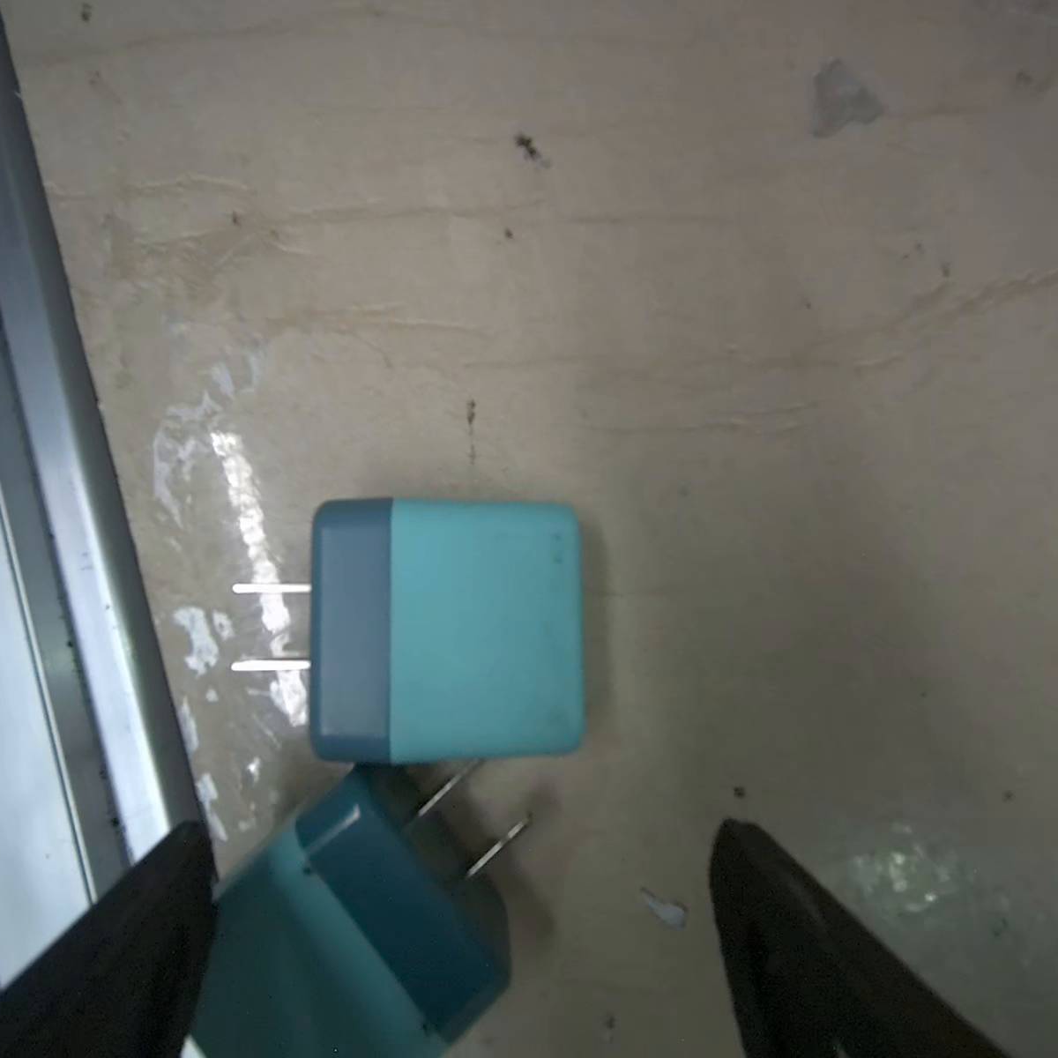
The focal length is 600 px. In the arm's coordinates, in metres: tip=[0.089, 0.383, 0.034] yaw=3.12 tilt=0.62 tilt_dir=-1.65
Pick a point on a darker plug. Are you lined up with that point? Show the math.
Darker plug: pixel (366, 916)
Where the gripper would land if lowered vertically: (468, 812)
Offset right in the picture ≈ -0.017 m
Offset up in the picture ≈ -0.007 m
Picture right, in the arm's axes = (cos(yaw), sin(yaw)) = (cos(3.12), sin(3.12)) = (-1.000, 0.022)
Picture up, in the arm's axes = (-sin(yaw), cos(yaw)) = (-0.022, -1.000)
Move = offset right × picture right + offset up × picture up = -0.017 × (-1.000, 0.022) + (-0.007) × (-0.022, -1.000) = (0.017, 0.007) m
Target = tip + move = (0.089, 0.383) + (0.017, 0.007) = (0.106, 0.390) m
Distance to move = √(0.017² + 0.007²) = 0.018 m
Lined up (within 0.02 m)? 0.018 < 0.02, so yes
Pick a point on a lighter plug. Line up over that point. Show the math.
Lighter plug: pixel (458, 631)
Where the gripper would land if lowered vertically: (468, 812)
Offset right in the picture ≈ -0.004 m
Offset up in the picture ≈ 0.034 m
Picture right, in the arm's axes = (cos(yaw), sin(yaw)) = (cos(3.12), sin(3.12)) = (-1.000, 0.022)
Picture up, in the arm's axes = (-sin(yaw), cos(yaw)) = (-0.022, -1.000)
Move = offset right × picture right + offset up × picture up = -0.004 × (-1.000, 0.022) + 0.034 × (-0.022, -1.000) = (0.003, -0.034) m
Target = tip + move = (0.089, 0.383) + (0.003, -0.034) = (0.092, 0.349) m
Distance to move = √(0.003² + (-0.034)²) = 0.034 m
Already lined up (within 0.02 m)? 0.034 ≥ 0.02, so no
